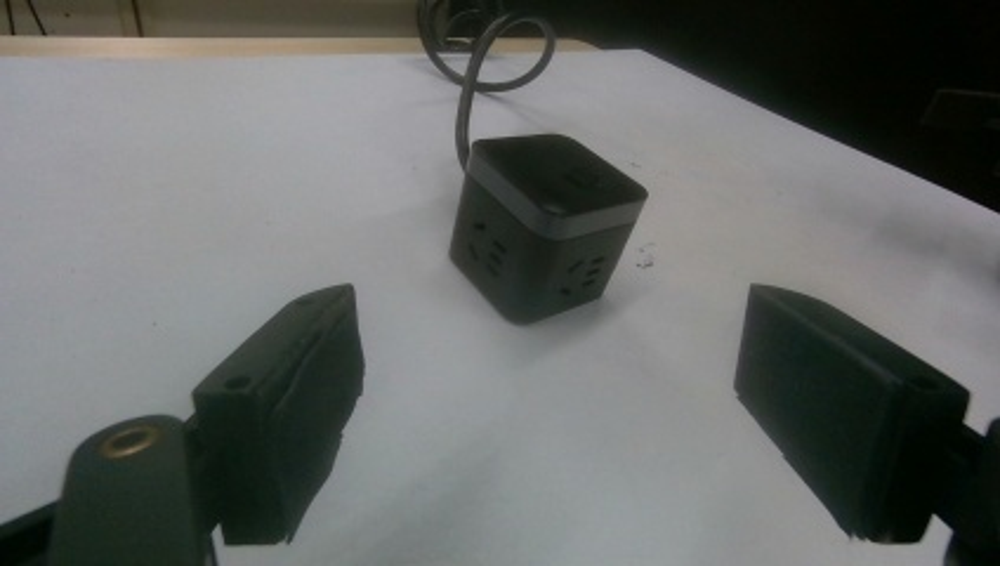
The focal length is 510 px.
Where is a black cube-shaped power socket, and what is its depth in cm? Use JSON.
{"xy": [550, 206], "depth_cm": 18.4}
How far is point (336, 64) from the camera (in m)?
0.39
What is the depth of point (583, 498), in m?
0.16
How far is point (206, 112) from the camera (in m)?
0.29
